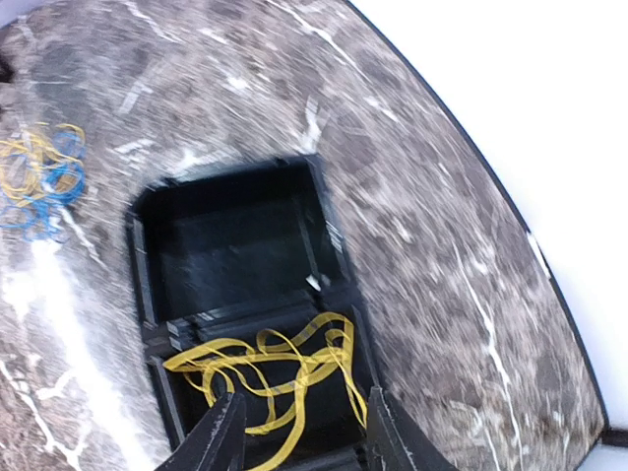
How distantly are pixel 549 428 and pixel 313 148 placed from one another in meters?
0.475

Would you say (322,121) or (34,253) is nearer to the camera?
(34,253)

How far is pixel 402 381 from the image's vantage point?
1.012 feet

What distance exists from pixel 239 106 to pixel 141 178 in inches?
5.45

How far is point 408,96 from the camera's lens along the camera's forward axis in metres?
0.422

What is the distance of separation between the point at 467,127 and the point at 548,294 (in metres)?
0.263

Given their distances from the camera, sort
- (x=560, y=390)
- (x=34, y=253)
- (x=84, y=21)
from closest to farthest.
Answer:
(x=34, y=253) < (x=560, y=390) < (x=84, y=21)

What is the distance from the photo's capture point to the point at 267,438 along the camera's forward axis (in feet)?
0.863

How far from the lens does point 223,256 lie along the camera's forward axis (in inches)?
12.19

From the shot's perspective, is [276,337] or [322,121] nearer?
[276,337]

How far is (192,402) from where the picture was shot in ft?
0.853

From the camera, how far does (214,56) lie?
382mm

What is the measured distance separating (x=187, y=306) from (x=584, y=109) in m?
0.466

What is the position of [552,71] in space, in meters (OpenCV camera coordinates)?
(0.274, -0.186, 0.288)

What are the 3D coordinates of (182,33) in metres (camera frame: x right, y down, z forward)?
(-0.180, -0.279, 0.386)

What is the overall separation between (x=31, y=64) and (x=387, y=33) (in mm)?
557

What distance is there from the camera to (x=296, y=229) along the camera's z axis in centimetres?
33.1

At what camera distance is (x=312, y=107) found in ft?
1.257

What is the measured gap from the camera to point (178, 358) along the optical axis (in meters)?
0.217

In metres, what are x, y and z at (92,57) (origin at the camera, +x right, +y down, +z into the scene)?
(-0.303, -0.245, 0.349)

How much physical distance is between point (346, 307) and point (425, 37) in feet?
1.345

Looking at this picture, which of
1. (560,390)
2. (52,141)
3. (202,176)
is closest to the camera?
(202,176)
